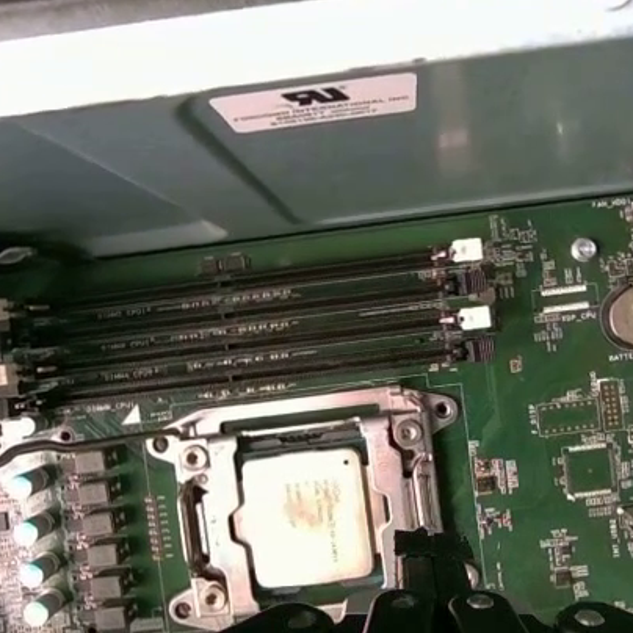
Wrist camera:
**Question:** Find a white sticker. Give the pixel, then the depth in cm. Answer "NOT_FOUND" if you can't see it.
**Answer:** column 312, row 101, 9.3 cm

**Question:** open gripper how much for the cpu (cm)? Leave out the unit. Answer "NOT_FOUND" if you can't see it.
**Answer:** 4.4

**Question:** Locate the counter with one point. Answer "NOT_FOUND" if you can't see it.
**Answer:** NOT_FOUND

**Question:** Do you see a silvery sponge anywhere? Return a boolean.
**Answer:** False

